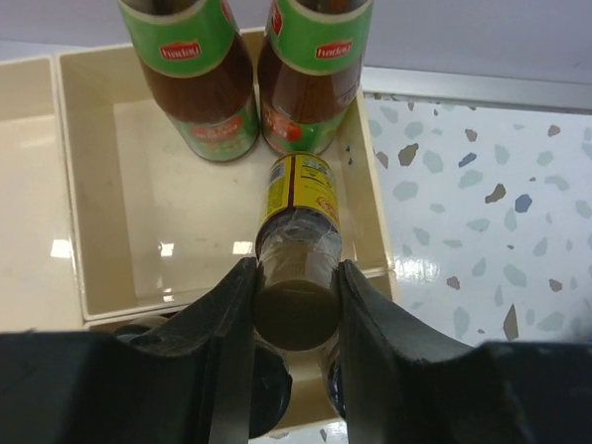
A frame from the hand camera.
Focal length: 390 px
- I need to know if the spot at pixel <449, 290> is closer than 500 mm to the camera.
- Yes
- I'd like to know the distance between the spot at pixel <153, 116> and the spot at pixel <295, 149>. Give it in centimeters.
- They're about 11.8 cm apart.
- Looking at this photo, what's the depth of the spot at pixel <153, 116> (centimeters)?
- Approximately 28.6 cm.
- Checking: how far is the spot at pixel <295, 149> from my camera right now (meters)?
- I'd estimate 0.241 m.
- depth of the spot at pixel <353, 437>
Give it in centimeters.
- Its depth is about 11.0 cm.
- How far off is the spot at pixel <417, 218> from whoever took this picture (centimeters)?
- Its depth is about 29.0 cm.
